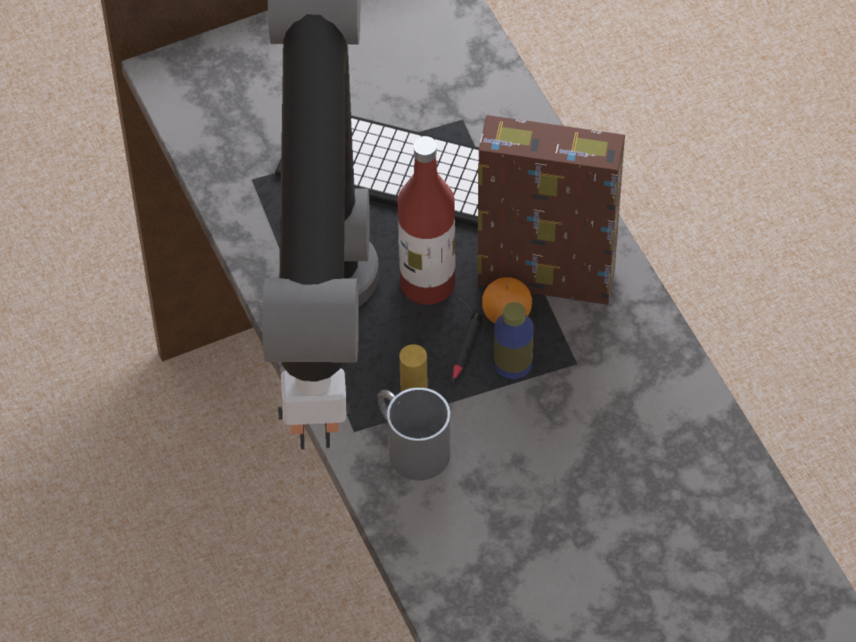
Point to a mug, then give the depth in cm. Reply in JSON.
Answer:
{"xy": [417, 432], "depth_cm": 366.0}

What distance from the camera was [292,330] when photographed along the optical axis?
3207 millimetres

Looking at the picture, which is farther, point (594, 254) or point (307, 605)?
point (307, 605)

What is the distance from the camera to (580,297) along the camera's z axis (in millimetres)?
3775

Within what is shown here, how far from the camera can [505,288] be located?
371.9 centimetres

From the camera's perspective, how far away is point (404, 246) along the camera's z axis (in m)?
3.697

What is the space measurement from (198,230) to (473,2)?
64.3 centimetres

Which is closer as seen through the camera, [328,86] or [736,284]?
[328,86]

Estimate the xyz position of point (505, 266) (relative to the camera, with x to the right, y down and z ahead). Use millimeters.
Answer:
(105, -75, 3750)

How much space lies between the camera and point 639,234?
481.7 centimetres

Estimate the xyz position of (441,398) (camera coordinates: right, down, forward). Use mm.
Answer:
(18, 100, 3578)

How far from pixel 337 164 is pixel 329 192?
0.134ft

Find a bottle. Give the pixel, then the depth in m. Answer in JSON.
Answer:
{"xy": [513, 341], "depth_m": 3.640}

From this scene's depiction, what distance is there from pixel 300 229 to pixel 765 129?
1.872 metres

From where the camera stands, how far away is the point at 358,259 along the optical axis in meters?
3.695

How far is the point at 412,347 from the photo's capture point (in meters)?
3.644

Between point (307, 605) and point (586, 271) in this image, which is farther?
point (307, 605)

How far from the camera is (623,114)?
497.2 cm

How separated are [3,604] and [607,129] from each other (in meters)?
1.392
